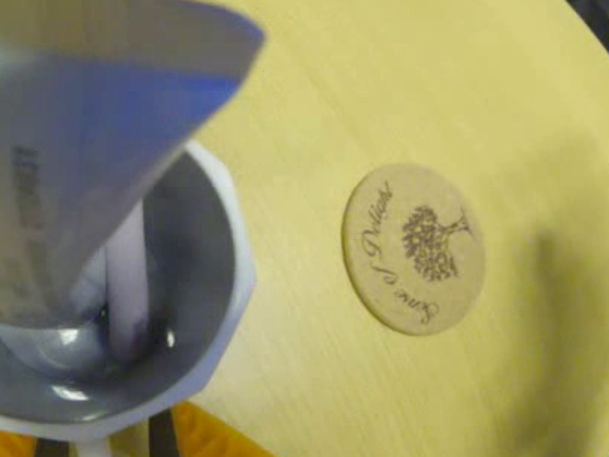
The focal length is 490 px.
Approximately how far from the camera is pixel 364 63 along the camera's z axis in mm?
262

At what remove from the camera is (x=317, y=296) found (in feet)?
0.68

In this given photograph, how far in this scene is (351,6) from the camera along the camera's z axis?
0.28 meters

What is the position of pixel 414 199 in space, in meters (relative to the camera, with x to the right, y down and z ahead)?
(0.058, -0.016, 0.246)

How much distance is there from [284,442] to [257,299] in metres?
0.07

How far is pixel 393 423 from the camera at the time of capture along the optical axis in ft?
0.69

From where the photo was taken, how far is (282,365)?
19.3 cm

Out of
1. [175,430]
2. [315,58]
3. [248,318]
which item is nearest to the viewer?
[175,430]

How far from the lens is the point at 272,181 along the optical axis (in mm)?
213

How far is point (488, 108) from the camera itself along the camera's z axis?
304mm

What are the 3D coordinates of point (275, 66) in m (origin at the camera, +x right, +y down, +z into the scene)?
(-0.010, -0.093, 0.234)

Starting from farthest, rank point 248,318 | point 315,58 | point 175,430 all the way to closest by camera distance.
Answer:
1. point 315,58
2. point 248,318
3. point 175,430

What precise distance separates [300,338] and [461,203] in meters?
0.13

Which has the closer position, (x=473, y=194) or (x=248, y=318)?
(x=248, y=318)

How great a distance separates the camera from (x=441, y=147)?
268 millimetres

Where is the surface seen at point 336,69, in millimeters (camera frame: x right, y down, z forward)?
(23, -96, 251)

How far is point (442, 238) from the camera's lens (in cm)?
24.8

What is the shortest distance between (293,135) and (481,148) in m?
0.13

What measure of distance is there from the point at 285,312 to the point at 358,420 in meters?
0.07

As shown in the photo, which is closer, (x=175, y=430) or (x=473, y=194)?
(x=175, y=430)

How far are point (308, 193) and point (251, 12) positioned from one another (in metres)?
0.12

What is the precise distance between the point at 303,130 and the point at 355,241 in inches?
2.51

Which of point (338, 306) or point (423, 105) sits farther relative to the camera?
point (423, 105)
